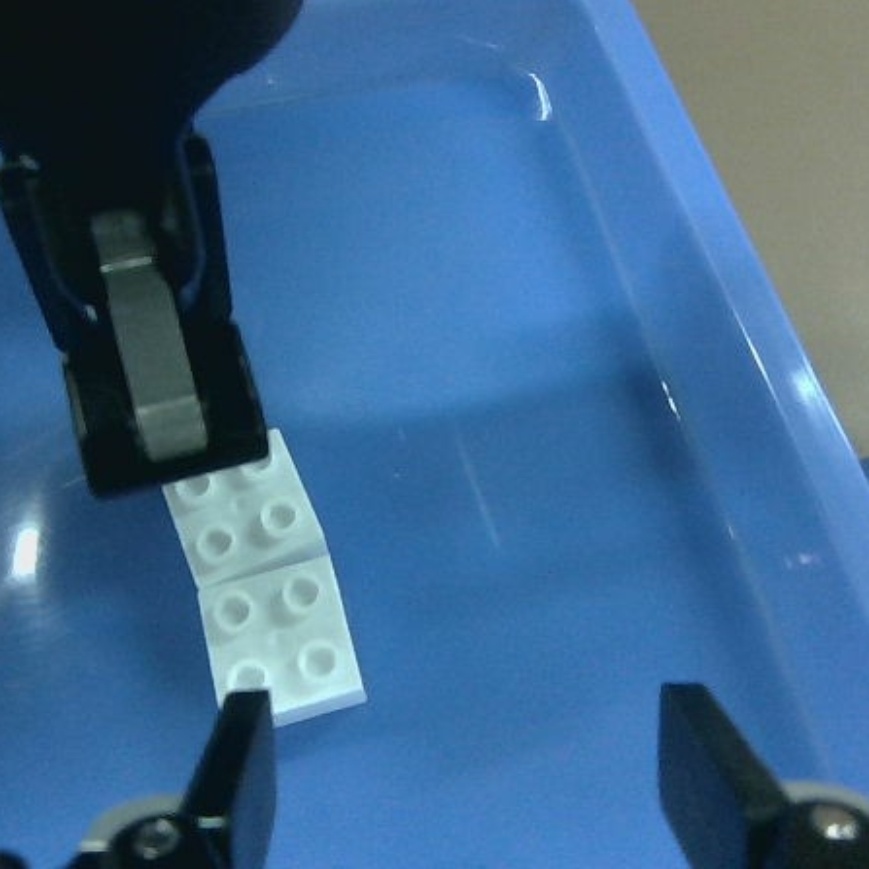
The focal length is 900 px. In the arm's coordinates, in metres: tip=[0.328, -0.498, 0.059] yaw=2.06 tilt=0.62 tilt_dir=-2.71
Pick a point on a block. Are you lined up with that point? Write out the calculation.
Block: at (273, 625)
Where the gripper would land, going straight down: (443, 775)
Error right in the image ≈ -0.039 m
Error up in the image ≈ 0.030 m
Image right, in the arm's axes = (cos(yaw), sin(yaw)) = (cos(2.06), sin(2.06)) = (-0.470, 0.883)
Image up, in the arm's axes = (-sin(yaw), cos(yaw)) = (-0.883, -0.470)
Move = error right * image right + error up * image up = -0.039 * (-0.470, 0.883) + 0.030 * (-0.883, -0.470) = (-0.008, -0.049) m
New position = tip + move = (0.328, -0.498) + (-0.008, -0.049) = (0.320, -0.547) m
Distance to move = sqrt((-0.008)^2 + (-0.049)^2) = 0.050 m
Lined up (within 0.02 m)? 0.050 >= 0.02, so no
